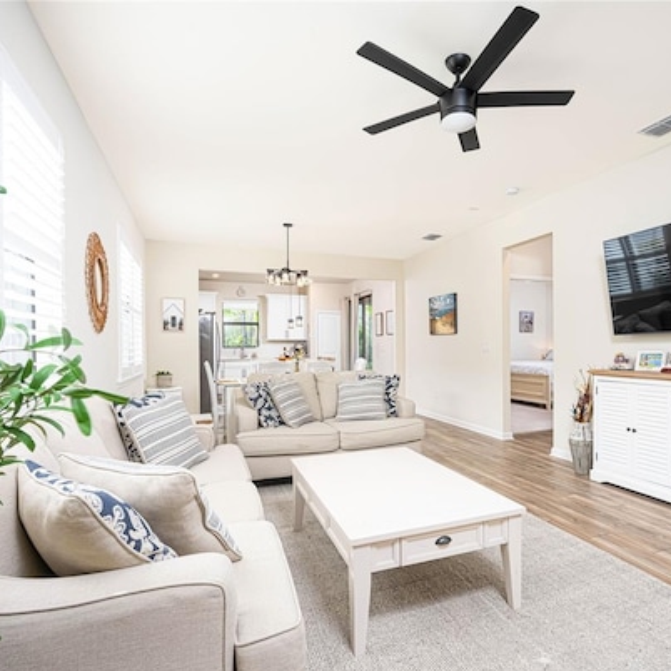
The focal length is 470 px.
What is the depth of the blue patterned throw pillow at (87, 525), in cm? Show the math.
Opposite edges: (16, 492), (176, 557)
Actual span ~ 40.2 cm
Apparent span = sqrt((176 - 16)**2 + (557 - 492)**2) = 173 px
Depth = focal length * actual span / apparent span = 470 * 40.2 / 173 = 109.2 cm
